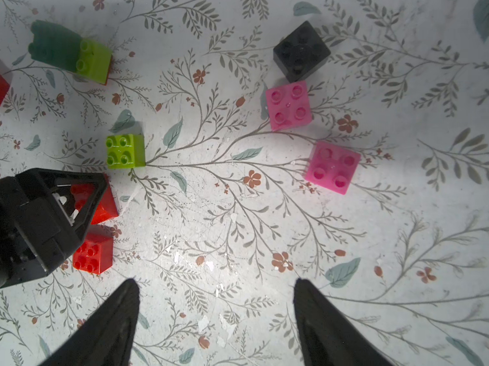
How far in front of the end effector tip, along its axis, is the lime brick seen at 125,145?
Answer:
approximately 13.6 cm
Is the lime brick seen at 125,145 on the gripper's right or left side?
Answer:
left
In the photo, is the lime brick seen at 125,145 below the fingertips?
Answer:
no
